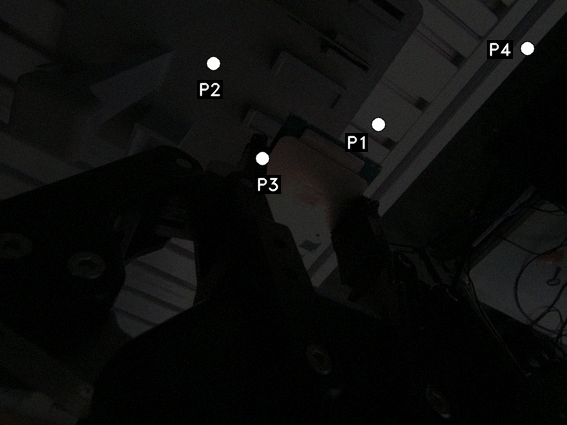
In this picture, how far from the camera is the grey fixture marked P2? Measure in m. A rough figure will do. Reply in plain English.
Maybe 0.26 m.
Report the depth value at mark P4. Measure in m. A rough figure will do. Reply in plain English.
I'd say 0.26 m.
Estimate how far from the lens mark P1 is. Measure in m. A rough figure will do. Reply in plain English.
Mark P1 sits about 0.29 m away.
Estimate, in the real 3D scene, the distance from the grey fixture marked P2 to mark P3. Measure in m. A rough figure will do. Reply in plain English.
About 0.16 m.
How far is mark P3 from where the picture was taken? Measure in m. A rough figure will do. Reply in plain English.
0.13 m from the camera.
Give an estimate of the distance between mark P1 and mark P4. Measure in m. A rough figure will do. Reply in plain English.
About 0.12 m apart.
